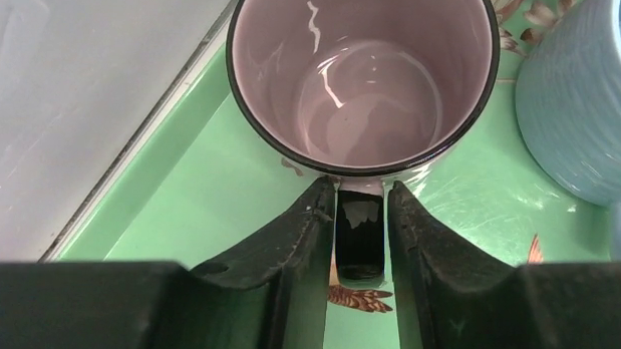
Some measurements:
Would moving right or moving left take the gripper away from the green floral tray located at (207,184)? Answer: right
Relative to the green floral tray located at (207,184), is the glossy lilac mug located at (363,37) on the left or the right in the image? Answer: right
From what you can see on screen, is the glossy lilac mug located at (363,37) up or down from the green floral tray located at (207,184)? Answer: up
